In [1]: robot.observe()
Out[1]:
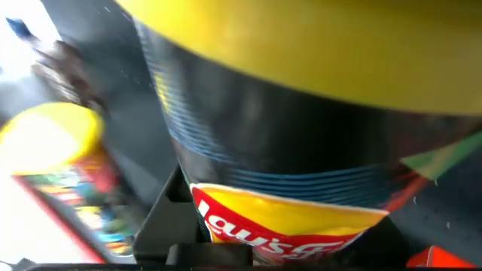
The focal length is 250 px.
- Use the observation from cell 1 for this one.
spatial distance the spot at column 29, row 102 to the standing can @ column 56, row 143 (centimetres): 57.7
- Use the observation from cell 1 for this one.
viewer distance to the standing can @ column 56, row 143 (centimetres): 19.5
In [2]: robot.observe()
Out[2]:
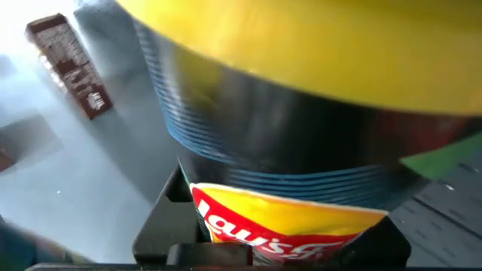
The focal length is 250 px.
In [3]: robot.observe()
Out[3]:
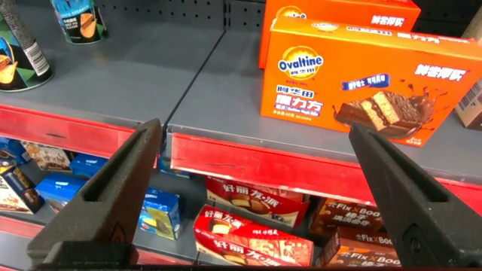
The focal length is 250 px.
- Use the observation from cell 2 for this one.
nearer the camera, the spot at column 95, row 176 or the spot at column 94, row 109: spot at column 95, row 176
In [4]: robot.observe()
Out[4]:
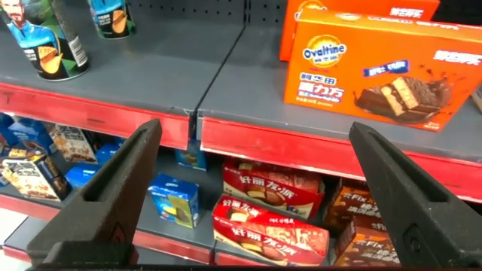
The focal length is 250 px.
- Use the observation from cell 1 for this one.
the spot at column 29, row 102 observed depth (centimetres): 61.5
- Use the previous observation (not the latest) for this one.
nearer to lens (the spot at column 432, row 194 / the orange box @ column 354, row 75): spot at column 432, row 194
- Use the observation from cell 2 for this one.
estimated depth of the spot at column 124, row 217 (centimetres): 29.7
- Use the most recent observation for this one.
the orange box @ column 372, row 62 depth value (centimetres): 24.7
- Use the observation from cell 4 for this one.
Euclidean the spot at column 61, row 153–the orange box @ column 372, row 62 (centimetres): 92.4
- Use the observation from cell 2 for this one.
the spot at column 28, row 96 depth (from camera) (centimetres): 46.9
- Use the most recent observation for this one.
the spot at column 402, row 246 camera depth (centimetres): 8.3
